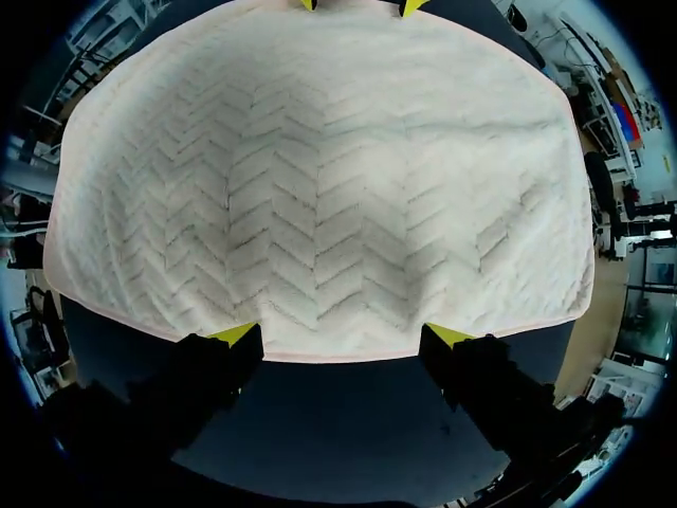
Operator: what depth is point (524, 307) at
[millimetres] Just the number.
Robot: 127
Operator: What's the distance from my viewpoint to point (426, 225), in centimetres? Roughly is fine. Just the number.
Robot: 12
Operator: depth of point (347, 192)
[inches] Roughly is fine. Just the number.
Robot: 5
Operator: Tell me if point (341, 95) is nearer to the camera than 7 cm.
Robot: nope
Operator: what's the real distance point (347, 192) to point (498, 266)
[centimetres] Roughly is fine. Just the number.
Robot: 11
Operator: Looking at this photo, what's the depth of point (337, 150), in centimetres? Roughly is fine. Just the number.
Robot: 12
